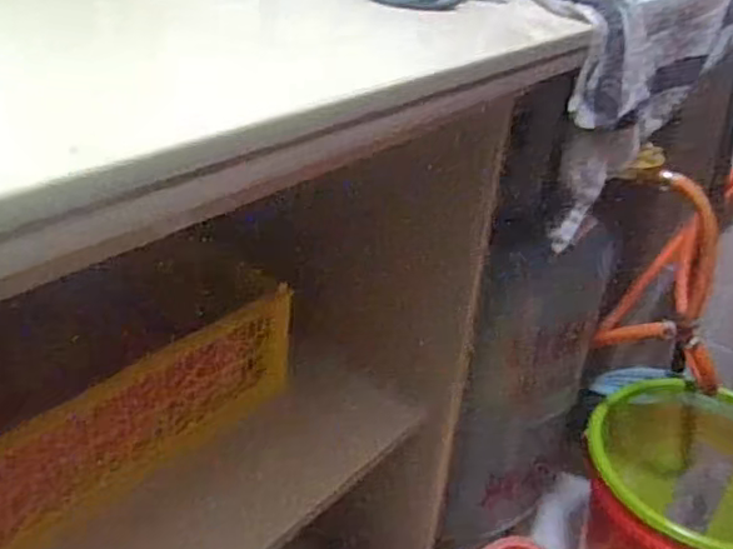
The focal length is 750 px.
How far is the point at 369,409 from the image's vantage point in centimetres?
77.1

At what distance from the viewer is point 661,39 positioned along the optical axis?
27.61 inches

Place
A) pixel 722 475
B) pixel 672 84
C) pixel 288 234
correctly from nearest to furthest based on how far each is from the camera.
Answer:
pixel 288 234 → pixel 672 84 → pixel 722 475

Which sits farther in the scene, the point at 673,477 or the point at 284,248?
the point at 673,477

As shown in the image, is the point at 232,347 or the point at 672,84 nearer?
the point at 232,347

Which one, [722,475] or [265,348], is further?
[722,475]

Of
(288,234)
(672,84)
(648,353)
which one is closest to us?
(288,234)

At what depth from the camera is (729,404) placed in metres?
1.06

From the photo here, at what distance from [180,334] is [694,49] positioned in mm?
614

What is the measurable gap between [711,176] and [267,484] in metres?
0.73

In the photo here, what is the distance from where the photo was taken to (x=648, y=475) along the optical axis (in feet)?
3.48

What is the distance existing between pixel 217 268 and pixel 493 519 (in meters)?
0.59

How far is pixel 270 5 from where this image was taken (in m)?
0.68

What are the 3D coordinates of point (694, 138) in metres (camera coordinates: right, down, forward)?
(0.459, -0.191, 1.048)

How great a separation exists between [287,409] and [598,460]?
424 mm

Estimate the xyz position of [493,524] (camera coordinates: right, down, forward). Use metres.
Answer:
(0.177, 0.349, 1.049)

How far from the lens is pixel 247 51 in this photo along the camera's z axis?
730 mm

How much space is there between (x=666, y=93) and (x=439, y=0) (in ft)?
1.19

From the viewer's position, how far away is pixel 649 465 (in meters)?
1.07

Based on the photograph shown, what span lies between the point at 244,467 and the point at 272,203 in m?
0.27

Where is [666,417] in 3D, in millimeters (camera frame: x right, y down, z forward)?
(433, 206, 1084)

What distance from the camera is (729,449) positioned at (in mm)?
1066

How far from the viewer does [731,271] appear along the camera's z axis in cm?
127.2
